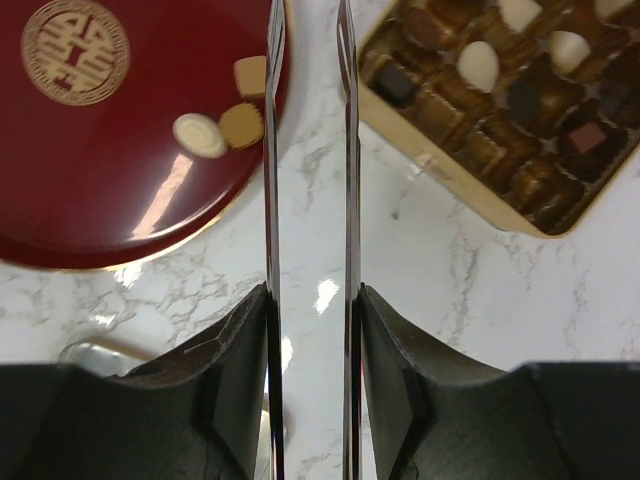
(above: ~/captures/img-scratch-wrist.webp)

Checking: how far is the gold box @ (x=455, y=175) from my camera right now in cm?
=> Close to 26.0 cm.
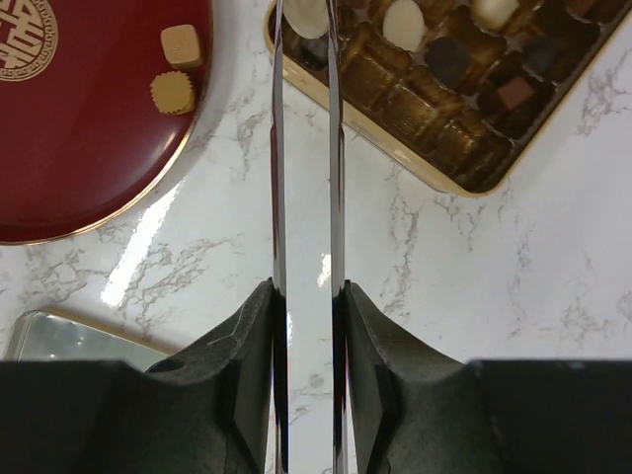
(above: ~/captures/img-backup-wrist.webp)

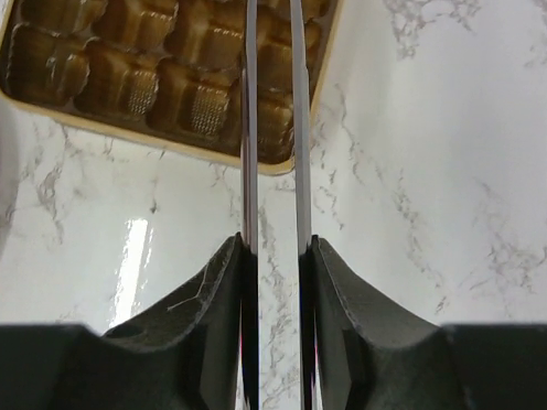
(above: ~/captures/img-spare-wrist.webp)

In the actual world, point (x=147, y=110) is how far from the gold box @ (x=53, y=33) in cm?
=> roughly 7.6 cm
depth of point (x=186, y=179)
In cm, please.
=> Its depth is about 29.3 cm.
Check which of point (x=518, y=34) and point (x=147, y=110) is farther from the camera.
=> Point (x=518, y=34), by depth.
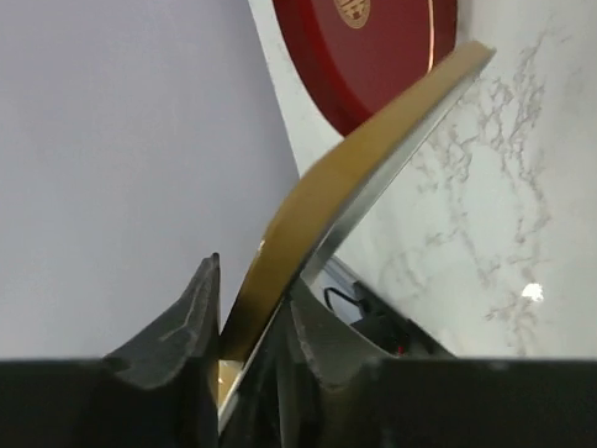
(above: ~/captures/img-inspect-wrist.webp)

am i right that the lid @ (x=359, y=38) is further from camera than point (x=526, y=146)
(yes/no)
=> yes
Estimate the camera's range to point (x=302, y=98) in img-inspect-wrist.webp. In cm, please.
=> That's 67.7 cm.
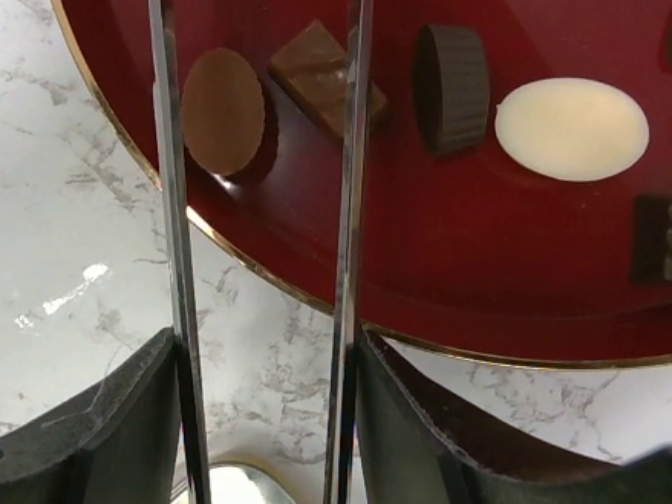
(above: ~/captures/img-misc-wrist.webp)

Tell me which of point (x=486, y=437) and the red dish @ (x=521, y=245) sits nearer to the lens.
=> That's point (x=486, y=437).
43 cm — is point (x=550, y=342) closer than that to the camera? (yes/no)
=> yes
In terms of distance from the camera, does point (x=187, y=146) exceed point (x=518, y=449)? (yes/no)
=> yes
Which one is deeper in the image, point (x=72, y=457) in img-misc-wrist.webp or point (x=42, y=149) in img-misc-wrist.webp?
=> Point (x=42, y=149) in img-misc-wrist.webp is further.
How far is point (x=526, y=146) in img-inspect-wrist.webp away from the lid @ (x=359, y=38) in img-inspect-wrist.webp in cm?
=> approx 20.2 cm
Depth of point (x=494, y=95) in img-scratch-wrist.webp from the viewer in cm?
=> I'd estimate 24.1 cm.
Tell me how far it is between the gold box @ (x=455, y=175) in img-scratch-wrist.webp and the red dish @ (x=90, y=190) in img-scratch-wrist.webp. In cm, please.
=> Just about 25.6 cm.
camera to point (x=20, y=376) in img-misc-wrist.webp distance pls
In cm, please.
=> Close to 19.4 cm.
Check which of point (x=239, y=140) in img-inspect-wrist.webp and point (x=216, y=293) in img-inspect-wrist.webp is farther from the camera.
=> The farther one is point (x=239, y=140) in img-inspect-wrist.webp.
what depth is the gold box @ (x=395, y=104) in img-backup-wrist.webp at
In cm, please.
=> The camera is 28.6 cm from the gold box @ (x=395, y=104) in img-backup-wrist.webp.
